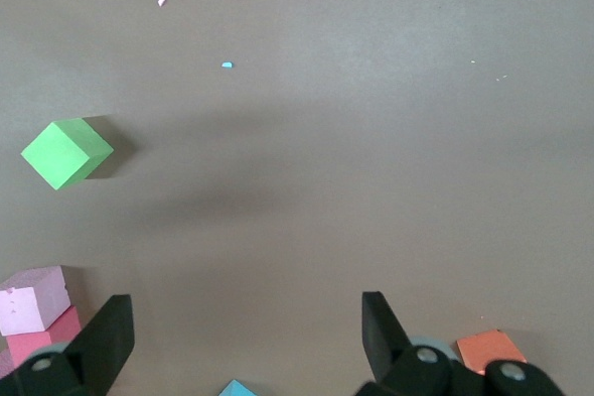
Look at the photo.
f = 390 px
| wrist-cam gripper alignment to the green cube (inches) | left: 9 / up: 1 |
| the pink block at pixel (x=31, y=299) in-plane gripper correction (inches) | left: 11 / down: 6 |
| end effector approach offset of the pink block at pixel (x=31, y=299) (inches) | 12 |
